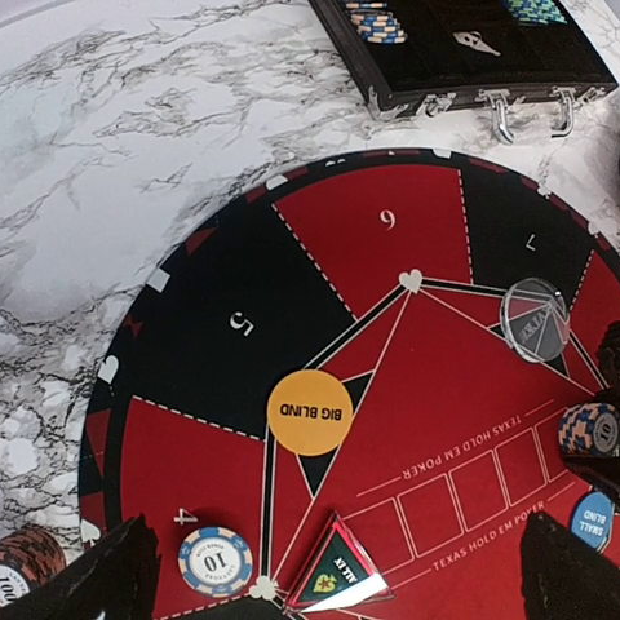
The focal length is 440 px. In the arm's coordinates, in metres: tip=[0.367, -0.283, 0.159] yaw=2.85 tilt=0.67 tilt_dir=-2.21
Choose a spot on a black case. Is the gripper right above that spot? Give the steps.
Black case: at (430, 74)
Spot straight below the gripper: (269, 464)
Offset right in the image ≈ 0.106 m
Offset up in the image ≈ 0.264 m
Image right, in the arm's axes = (cos(yaw), sin(yaw)) = (cos(2.85), sin(2.85)) = (-0.958, 0.287)
Image up, in the arm's axes = (-sin(yaw), cos(yaw)) = (-0.287, -0.958)
Move = offset right × image right + offset up × image up = 0.106 × (-0.958, 0.287) + 0.264 × (-0.287, -0.958) = (-0.177, -0.222) m
Goal = tip + move = (0.367, -0.283) + (-0.177, -0.222) = (0.190, -0.505) m
Length of the move = √((-0.177)² + (-0.222)²) = 0.284 m
Lined up (within 0.02 m)? 0.284 ≥ 0.02, so no
